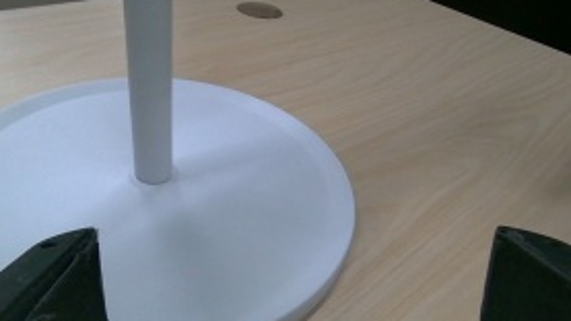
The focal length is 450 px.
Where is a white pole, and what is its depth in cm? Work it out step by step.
Position in the image: (153, 108)
Edge pixels: (130, 79), (172, 79)
Apparent size = 172 - 130 = 42 px
True size ≈ 1.7 cm
Depth = focal length * true size / apparent size = 450 * 1.7 / 42 = 18.2 cm
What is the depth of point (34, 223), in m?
0.196
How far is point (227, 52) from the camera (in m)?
0.376
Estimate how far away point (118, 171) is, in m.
0.228
